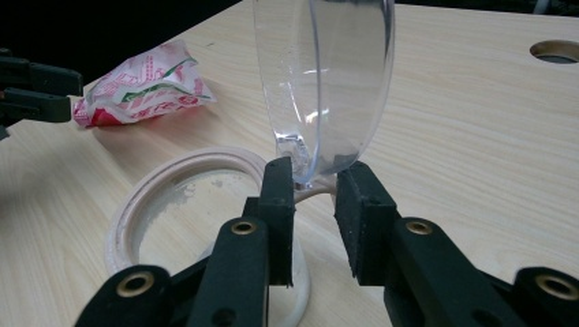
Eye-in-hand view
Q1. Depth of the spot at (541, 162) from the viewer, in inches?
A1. Approximately 8.6 inches.

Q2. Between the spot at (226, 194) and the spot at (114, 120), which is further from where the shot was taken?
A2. The spot at (114, 120).

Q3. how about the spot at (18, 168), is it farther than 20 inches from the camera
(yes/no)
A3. No.

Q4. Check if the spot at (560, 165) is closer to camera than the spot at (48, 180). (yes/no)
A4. Yes.

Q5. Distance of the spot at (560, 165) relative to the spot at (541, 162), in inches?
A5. Approximately 0.4 inches.

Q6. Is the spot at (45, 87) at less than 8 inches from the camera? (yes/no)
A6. No.

